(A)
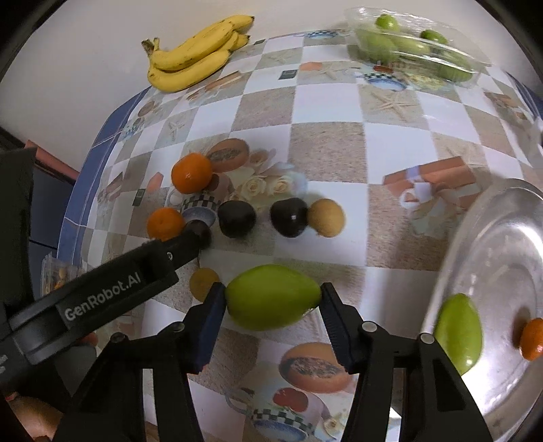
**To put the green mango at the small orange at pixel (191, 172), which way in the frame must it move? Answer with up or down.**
Up

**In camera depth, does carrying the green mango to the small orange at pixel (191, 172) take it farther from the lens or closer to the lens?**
Farther

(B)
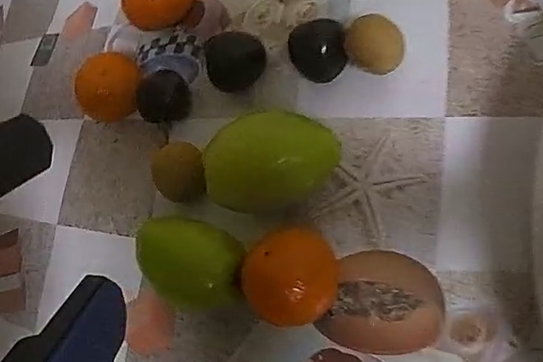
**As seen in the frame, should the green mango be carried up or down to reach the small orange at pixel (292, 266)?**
Down

